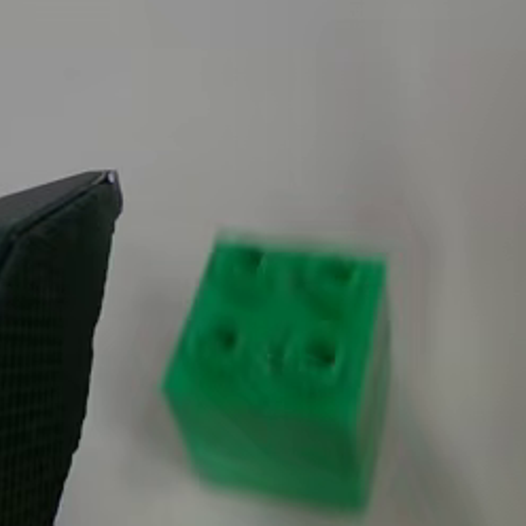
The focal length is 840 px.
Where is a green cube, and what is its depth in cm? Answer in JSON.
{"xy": [283, 372], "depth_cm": 13.2}
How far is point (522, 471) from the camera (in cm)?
15.1
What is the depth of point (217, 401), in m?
0.132
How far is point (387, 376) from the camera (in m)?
0.160
